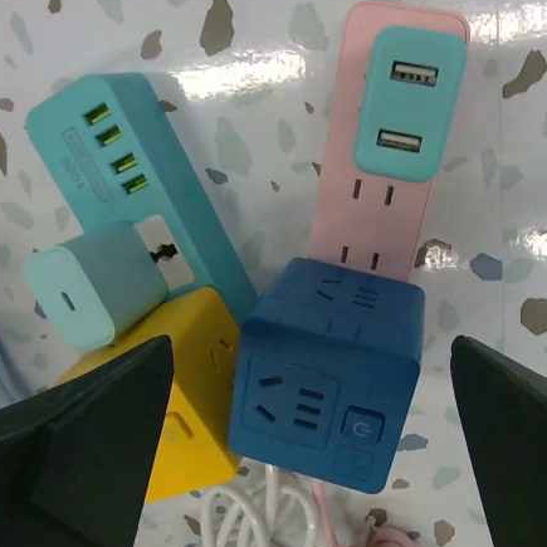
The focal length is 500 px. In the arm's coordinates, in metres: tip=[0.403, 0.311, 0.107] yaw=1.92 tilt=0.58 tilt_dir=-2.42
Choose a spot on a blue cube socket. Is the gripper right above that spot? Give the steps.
Blue cube socket: at (332, 340)
Going straight down, the gripper lands at: (316, 340)
Error right in the picture ≈ 0.005 m
Error up in the picture ≈ 0.000 m
Picture right, in the arm's axes = (cos(yaw), sin(yaw)) = (cos(1.92), sin(1.92)) = (-0.342, 0.940)
Picture up, in the arm's axes = (-sin(yaw), cos(yaw)) = (-0.940, -0.342)
Move = error right · picture right + error up · picture up = 0.005 · (-0.342, 0.940) + 0.000 · (-0.940, -0.342) = (-0.002, 0.005) m
New position = tip + move = (0.403, 0.311) + (-0.002, 0.005) = (0.401, 0.316) m
Length of the move = √((-0.002)² + 0.005²) = 0.005 m
Lined up (within 0.02 m)? 0.005 < 0.02, so yes
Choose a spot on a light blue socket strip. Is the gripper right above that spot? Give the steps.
Light blue socket strip: at (77, 160)
Going straight down, the gripper lands at: (316, 340)
Error right in the picture ≈ -0.117 m
Error up in the picture ≈ 0.049 m
Picture right, in the arm's axes = (cos(yaw), sin(yaw)) = (cos(1.92), sin(1.92)) = (-0.342, 0.940)
Picture up, in the arm's axes = (-sin(yaw), cos(yaw)) = (-0.940, -0.342)
Move = error right · picture right + error up · picture up = -0.117 · (-0.342, 0.940) + 0.049 · (-0.940, -0.342) = (-0.006, -0.127) m
New position = tip + move = (0.403, 0.311) + (-0.006, -0.127) = (0.397, 0.184) m
Length of the move = √((-0.006)² + (-0.127)²) = 0.127 m
Lined up (within 0.02 m)? 0.127 ≥ 0.02, so no
